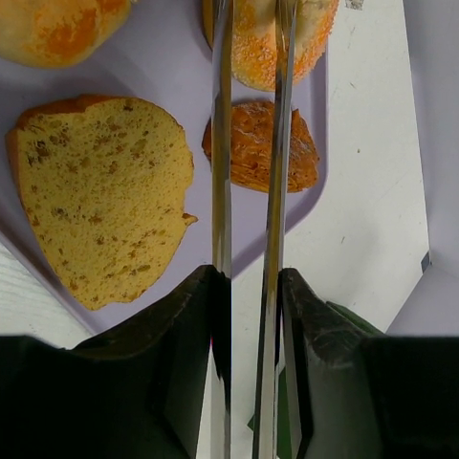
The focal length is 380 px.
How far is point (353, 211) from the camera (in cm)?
44.7
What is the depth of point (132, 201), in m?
0.180
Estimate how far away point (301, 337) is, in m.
0.084
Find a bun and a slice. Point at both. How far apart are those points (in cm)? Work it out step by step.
Bun: pixel (252, 117), depth: about 23.0 cm
Slice: pixel (101, 163), depth: about 15.9 cm
Difference in the image plane: about 7.5 cm
Depth difference = 23.0 - 15.9 = 7.1 cm
Total distance = sqrt(difference in the image plane^2 + depth difference^2) = sqrt(7.5^2 + 7.1^2) = 10.3 cm
